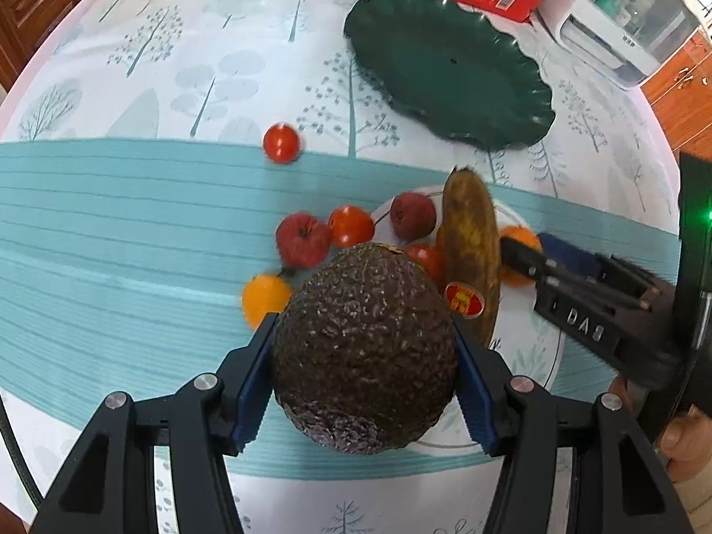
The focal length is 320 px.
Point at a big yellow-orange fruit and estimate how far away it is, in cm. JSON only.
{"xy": [266, 293], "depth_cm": 17.0}
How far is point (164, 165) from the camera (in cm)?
20.7
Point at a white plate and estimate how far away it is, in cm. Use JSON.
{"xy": [529, 343], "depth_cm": 22.3}
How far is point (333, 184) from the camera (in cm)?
23.1
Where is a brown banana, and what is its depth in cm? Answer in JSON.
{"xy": [473, 258], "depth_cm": 16.8}
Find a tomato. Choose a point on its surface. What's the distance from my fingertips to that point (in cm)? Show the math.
Where the fingertips would meet: at (358, 322), depth: about 13.1 cm
Tomato: at (351, 224), depth: about 19.9 cm
Ahead = object depth - fingertip depth = 19.9 - 13.1 = 6.8 cm
Right of the fingertips: about -0.5 cm
Down from the fingertips: about -4.3 cm
Straight-line distance = sqrt(ahead^2 + right^2 + down^2) = sqrt(6.8^2 + (-0.5)^2 + (-4.3)^2) = 8.1 cm
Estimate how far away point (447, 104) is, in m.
0.277
